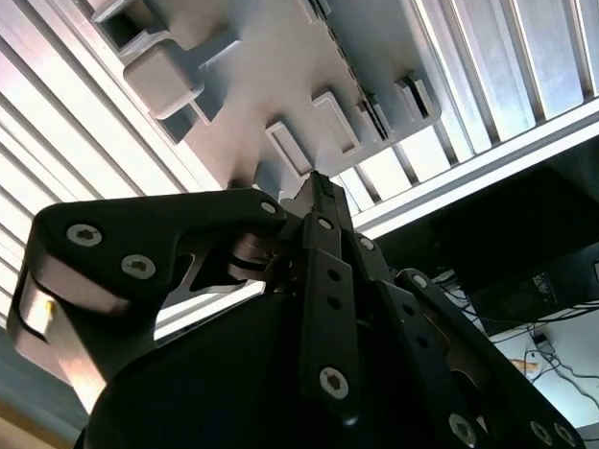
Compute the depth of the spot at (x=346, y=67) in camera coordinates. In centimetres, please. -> 31
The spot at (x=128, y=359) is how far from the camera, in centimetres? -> 7
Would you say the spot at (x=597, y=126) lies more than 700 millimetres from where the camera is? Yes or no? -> no
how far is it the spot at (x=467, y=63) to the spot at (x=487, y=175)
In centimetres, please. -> 11
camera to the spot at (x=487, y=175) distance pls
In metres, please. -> 0.36
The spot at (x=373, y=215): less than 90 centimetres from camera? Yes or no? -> yes
